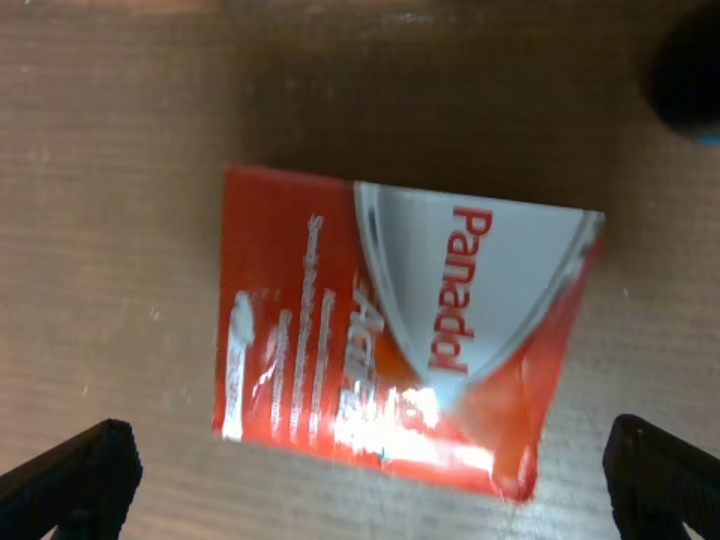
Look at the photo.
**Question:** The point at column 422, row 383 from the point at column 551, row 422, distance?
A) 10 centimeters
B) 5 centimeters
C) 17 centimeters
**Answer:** B

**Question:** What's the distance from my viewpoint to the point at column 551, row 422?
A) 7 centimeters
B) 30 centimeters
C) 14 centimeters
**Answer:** C

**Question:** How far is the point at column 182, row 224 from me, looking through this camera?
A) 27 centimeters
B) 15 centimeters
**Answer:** B

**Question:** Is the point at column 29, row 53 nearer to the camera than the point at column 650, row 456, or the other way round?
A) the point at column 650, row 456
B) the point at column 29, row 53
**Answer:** A

